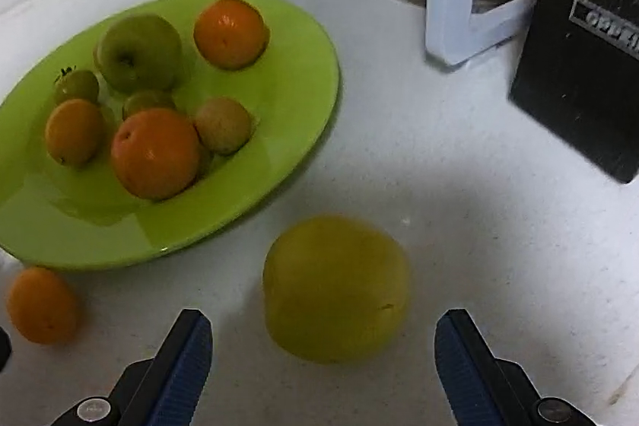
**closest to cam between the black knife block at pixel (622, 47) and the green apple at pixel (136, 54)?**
black knife block

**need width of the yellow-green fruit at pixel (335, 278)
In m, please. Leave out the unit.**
0.047

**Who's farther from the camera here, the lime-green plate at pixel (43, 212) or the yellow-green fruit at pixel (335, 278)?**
lime-green plate

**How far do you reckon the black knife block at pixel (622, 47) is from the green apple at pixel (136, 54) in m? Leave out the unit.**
0.239

